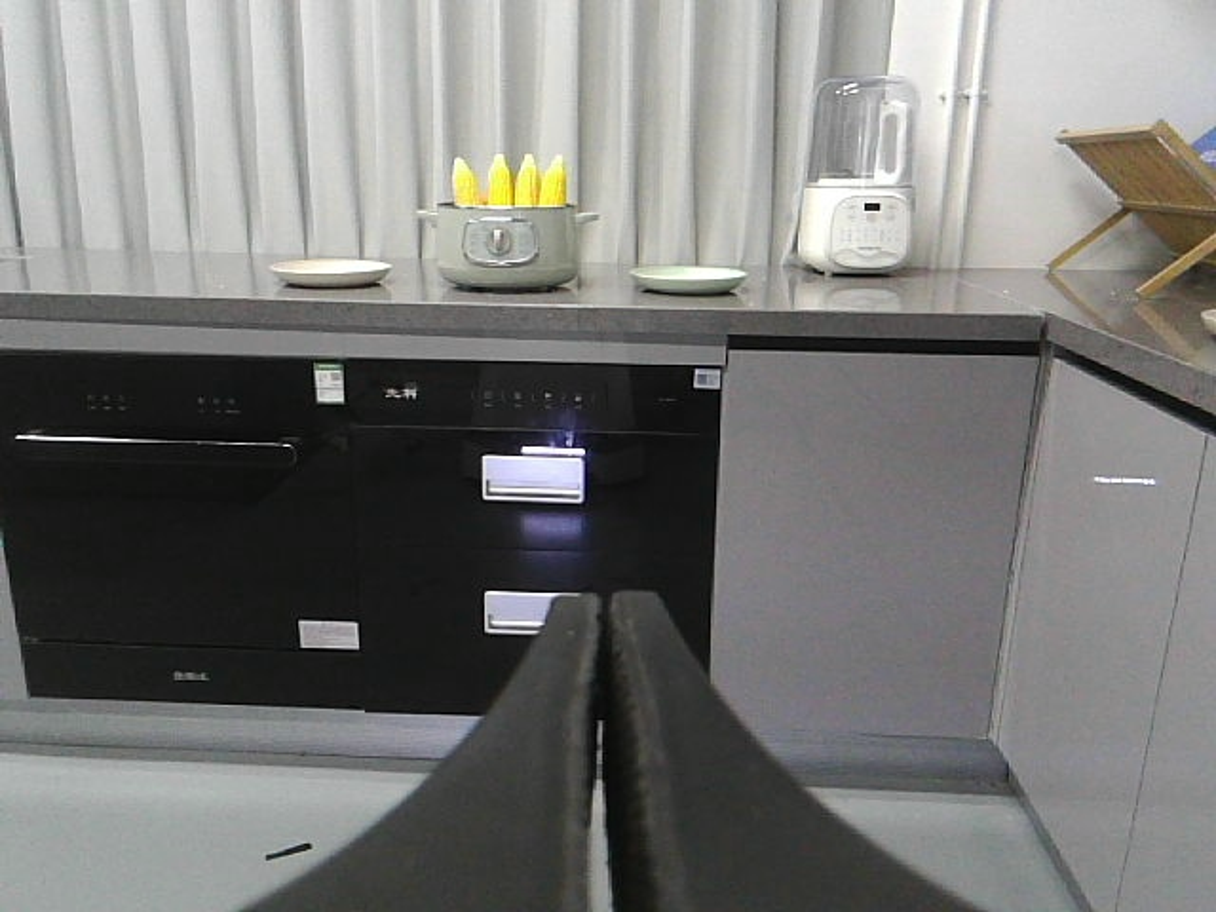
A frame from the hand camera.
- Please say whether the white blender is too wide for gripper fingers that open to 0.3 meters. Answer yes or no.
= no
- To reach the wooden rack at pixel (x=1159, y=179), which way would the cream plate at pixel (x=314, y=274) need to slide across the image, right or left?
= right
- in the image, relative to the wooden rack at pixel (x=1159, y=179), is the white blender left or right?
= left
